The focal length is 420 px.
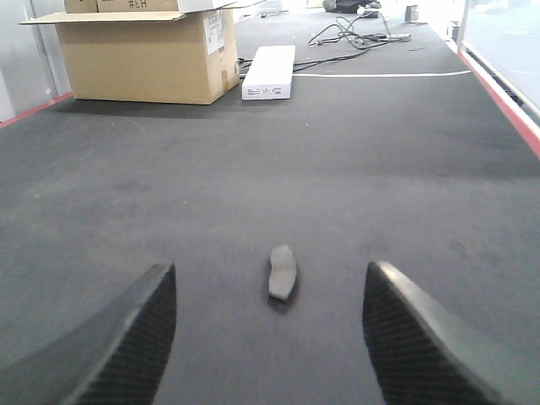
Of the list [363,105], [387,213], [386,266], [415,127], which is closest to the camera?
[386,266]

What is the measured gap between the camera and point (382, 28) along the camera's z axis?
2.212 metres

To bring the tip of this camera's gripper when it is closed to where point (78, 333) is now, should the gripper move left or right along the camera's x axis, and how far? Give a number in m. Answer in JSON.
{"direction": "left", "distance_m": 0.036}

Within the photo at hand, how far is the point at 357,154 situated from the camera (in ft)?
2.740

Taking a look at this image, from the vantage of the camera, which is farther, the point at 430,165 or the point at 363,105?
the point at 363,105

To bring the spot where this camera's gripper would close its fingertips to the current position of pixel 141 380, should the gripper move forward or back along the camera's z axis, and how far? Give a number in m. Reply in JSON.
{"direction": "back", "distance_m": 0.029}

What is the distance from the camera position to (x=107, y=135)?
1.016 m

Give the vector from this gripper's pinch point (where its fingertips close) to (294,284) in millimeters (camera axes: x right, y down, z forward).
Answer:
(29, 83, 373)

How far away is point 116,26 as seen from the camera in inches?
44.70

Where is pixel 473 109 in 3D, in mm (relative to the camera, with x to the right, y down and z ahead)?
(502, -197, 1033)

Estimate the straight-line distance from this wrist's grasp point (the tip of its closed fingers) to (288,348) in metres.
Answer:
0.336

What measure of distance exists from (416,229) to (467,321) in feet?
0.563

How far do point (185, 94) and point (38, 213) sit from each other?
59.9 cm

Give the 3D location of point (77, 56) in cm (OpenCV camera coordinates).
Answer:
(-55.7, -38.6, 121.6)

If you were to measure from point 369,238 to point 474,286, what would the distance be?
14.3 centimetres

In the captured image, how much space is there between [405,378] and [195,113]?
1091mm

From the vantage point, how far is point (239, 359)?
41.9cm

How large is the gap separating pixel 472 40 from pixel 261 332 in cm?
166.1

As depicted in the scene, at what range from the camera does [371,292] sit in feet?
0.375

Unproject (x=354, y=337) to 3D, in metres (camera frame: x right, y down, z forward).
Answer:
(0.088, 0.154, 0.435)

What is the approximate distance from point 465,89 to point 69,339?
4.229 feet

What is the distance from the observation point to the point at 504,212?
62.3 centimetres

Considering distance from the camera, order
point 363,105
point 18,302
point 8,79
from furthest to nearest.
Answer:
point 8,79 > point 363,105 > point 18,302

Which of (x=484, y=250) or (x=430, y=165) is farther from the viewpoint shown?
(x=430, y=165)

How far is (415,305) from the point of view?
0.091 metres

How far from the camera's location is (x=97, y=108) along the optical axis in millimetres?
1219

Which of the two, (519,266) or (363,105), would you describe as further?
(363,105)
